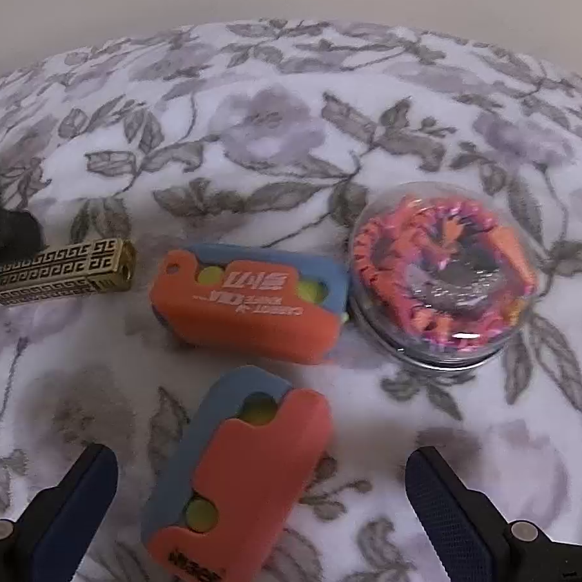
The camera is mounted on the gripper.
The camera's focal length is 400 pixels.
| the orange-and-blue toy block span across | 1.6 inches |
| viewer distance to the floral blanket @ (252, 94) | 8.6 inches |
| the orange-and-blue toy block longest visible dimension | 2.8 inches |
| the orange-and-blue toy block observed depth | 5.2 inches |
